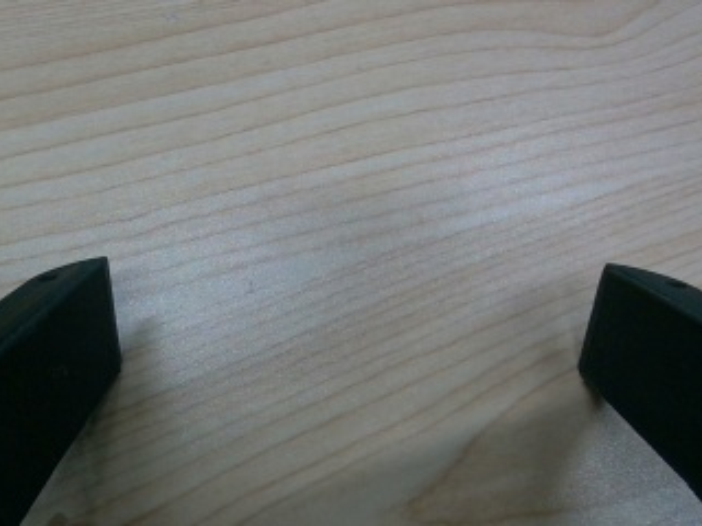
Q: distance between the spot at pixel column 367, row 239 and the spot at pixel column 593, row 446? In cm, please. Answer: 6.2 centimetres
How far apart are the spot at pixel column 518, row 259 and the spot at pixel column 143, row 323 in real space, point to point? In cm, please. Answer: 8.6 centimetres
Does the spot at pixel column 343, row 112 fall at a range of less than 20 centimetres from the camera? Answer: yes
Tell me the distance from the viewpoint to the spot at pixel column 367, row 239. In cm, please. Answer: 11.3 centimetres
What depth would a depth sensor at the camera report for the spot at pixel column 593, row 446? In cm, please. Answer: 9.9 centimetres
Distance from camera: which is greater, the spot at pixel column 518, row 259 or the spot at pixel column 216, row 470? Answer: the spot at pixel column 518, row 259
